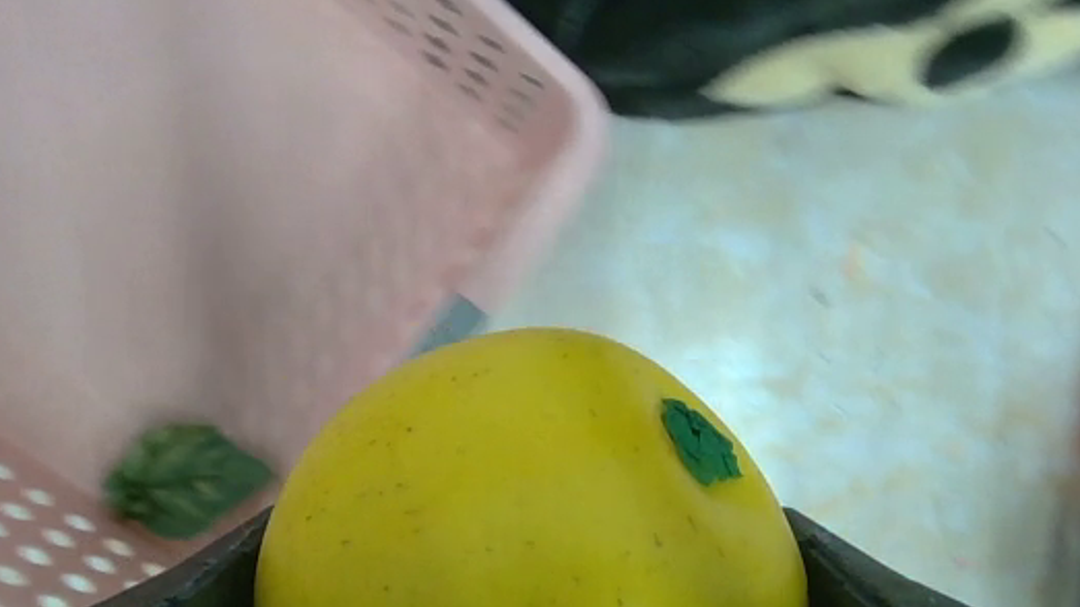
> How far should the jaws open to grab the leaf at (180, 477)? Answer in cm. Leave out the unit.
4.3
